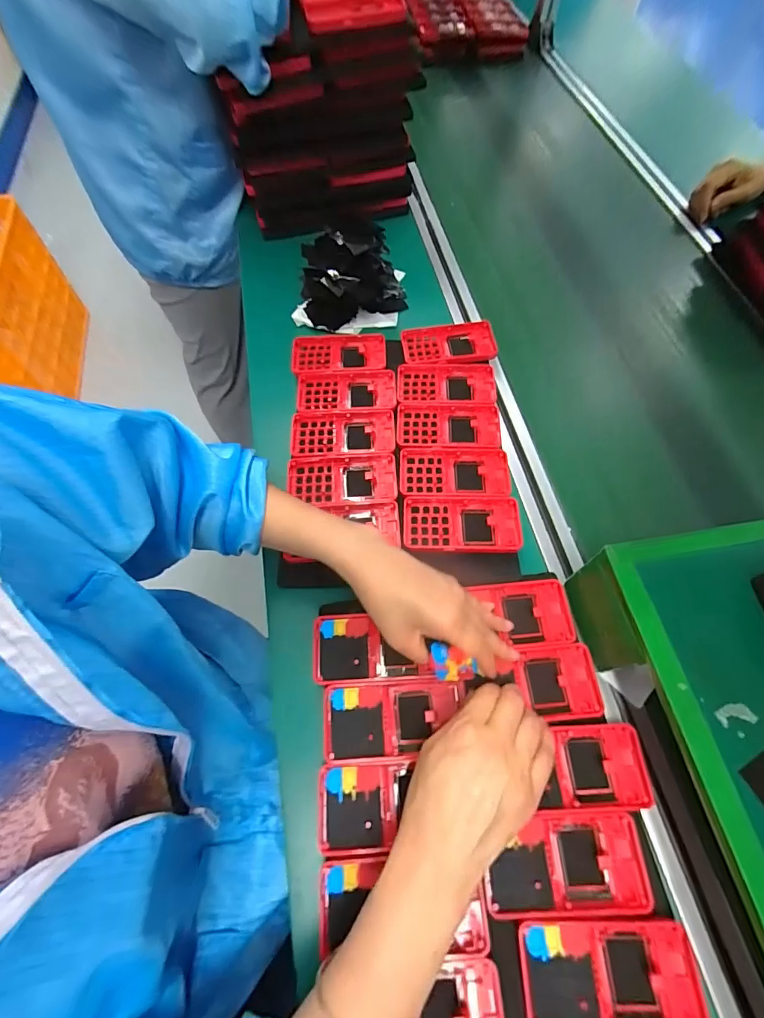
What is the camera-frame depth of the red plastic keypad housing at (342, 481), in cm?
48.0
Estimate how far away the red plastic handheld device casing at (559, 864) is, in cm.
32.8
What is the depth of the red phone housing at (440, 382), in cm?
54.1
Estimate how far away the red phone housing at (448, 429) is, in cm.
51.2
